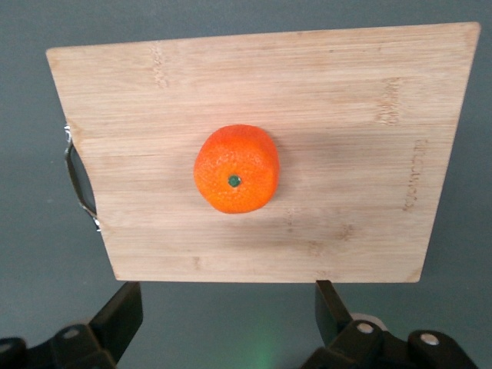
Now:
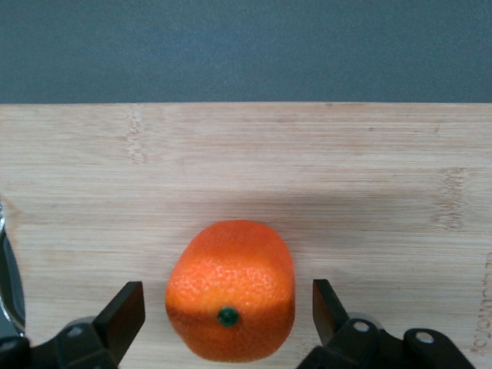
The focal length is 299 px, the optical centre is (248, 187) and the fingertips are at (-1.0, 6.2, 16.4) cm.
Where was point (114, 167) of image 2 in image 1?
[146, 92]
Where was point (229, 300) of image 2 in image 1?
[234, 169]
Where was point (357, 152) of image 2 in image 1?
[321, 69]
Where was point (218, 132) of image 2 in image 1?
[219, 60]
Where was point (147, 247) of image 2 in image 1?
[174, 149]
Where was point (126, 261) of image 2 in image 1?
[161, 161]
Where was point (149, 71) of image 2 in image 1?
[162, 12]
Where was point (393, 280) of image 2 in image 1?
[349, 164]
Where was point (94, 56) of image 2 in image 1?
[118, 2]
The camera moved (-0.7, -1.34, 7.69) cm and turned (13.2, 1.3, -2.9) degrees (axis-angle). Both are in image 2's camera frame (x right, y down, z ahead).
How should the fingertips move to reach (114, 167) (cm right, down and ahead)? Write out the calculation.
Match in image 1: (146, 92)
Lens distortion: small
Without the rotation = (146, 92) rotated by (-13.2, -1.3, 2.9) degrees = (146, 158)
Shift in x = 146 - 114 = 32 px
Pixels from centre = 146 - 248 = -102 px
Depth = (focal length * move right - pixels from centre * move ahead) / shift = (299 * (-0.7) - (-102) * 7.69) / 32 = (-209.3 - (-784.38)) / 32 = 575.08 / 32 = 18.0 cm
Right of the camera = (x - centre x) * depth / focal length = (114 - 248) * 18.0 / 299 = -8.1 cm
Down from the camera = (y - centre y) * depth / focal length = (167 - 187) * 18.0 / 299 = -1.2 cm
From the fingertips = (right, down, depth) - fingertips = (-8.1, -1.2, 18.0) - (-1.0, 6.2, 16.4) = (-7.1, -7.4, 1.6) cm
Would closing now pinch that exact spot? no
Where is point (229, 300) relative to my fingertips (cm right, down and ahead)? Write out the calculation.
Match in image 1: (234, 169)
Lens distortion: small
Without the rotation = (234, 169) rotated by (-13.2, -1.3, 2.9) degrees = (226, 238)
Shift in y = 238 - 300 = -62 px
Pixels from centre = 238 - 187 = 51 px
Depth = (focal length * move down - pixels from centre * move ahead) / shift = (299 * (-1.34) - 51 * 7.69) / (-62) = (-400.66 - 392.19) / (-62) = -792.85 / (-62) = 12.8 cm
Right of the camera = (x - centre x) * depth / focal length = (229 - 248) * 12.8 / 299 = -0.8 cm
Down from the camera = (y - centre y) * depth / focal length = (300 - 187) * 12.8 / 299 = 4.8 cm
From the fingertips = (right, down, depth) - fingertips = (-0.8, 4.8, 12.8) - (-1.0, 6.2, 16.4) = (0.2, -1.4, -3.6) cm
Would closing now pinch that exact spot? maybe
